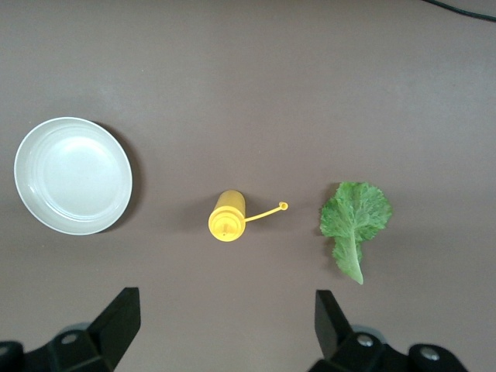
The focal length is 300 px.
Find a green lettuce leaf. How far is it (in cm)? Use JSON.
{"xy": [359, 211], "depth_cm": 50.4}
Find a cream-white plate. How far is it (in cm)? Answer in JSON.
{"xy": [73, 173], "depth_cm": 51.5}
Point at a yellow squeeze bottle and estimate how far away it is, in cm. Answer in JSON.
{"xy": [228, 221], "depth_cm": 37.4}
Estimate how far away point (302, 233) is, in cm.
53.3
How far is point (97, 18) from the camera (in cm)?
47.6
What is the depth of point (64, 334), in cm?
10.6
